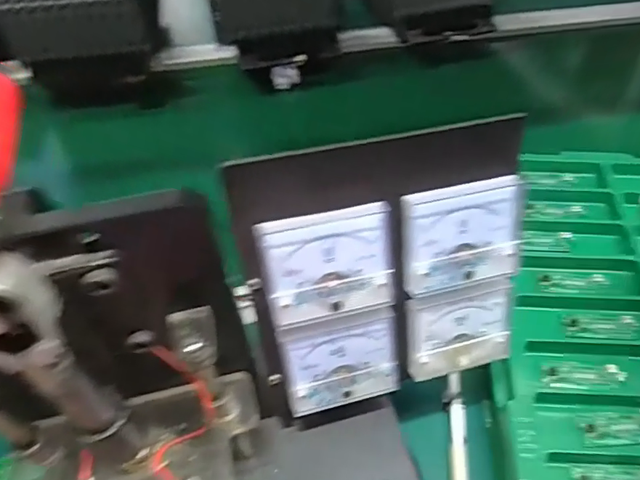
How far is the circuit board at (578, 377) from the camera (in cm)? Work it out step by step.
Edge pixels: (542, 374), (626, 378)
Physical size ~ 6.2 cm
Size in pixels = sqrt((626 - 542)**2 + (378 - 374)**2) = 84 px
Focal length ~ 500 px
Distance = focal length * physical size / size in pixels = 500 * 6.2 / 84 = 36.9 cm
